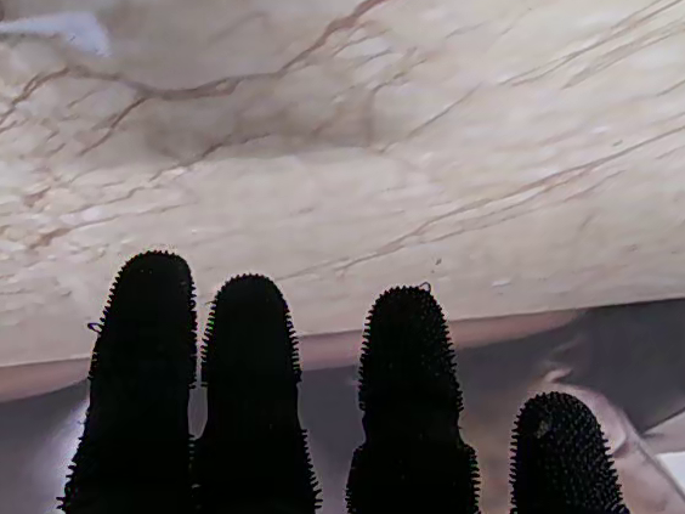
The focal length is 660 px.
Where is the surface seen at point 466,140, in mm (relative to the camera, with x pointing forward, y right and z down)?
(233, 42, -40)

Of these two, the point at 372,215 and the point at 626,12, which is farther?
the point at 372,215

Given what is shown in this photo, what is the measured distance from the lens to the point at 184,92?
183 millimetres

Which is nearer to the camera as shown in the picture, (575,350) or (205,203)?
(205,203)

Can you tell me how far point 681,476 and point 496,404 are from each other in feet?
0.464

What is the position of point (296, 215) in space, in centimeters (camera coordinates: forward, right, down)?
(28.5, -2.0, -1.8)

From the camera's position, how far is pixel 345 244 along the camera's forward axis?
1.085 feet

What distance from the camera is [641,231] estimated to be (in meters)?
0.364

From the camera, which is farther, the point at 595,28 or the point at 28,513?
the point at 28,513

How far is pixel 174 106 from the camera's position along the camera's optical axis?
0.188 m

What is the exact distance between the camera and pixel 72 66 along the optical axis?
0.164m

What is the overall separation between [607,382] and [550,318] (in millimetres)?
64

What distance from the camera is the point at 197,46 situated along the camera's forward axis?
16.3cm

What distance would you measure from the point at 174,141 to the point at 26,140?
0.147ft

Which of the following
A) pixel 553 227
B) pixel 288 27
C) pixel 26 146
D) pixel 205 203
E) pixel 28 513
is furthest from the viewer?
pixel 28 513

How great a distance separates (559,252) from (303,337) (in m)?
0.239

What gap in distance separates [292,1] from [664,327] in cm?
50.2

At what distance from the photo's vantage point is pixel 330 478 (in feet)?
1.709

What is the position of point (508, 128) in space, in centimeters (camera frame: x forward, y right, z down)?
(22.9, 5.4, -4.3)

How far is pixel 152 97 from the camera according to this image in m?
0.182

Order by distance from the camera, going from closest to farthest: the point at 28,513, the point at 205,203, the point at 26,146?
the point at 26,146 → the point at 205,203 → the point at 28,513

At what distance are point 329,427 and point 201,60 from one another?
414mm

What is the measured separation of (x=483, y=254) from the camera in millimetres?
379
